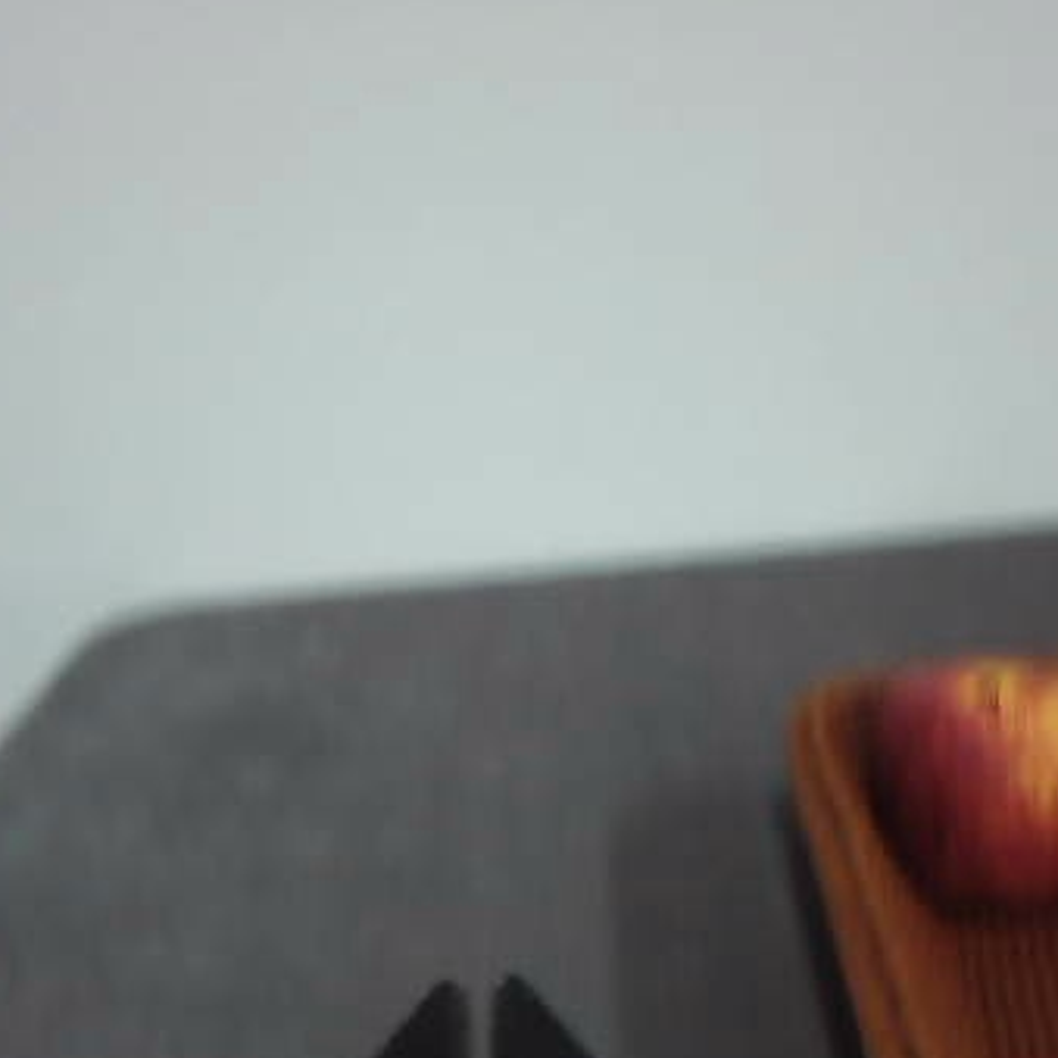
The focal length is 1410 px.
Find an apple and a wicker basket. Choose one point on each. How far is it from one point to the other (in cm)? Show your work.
Apple: pixel (997, 750), depth ≈ 40.4 cm
Wicker basket: pixel (1053, 1053), depth ≈ 37.6 cm
Offset across the image ≈ 7.9 cm
Depth offset = 40.4 - 37.6 = 2.8 cm
Total distance = √(offset across the image² + depth offset²) = √(7.9² + 2.8²) = 8.4 cm
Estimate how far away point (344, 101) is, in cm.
66.7
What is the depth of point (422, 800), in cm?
56.2
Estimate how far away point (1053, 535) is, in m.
0.731
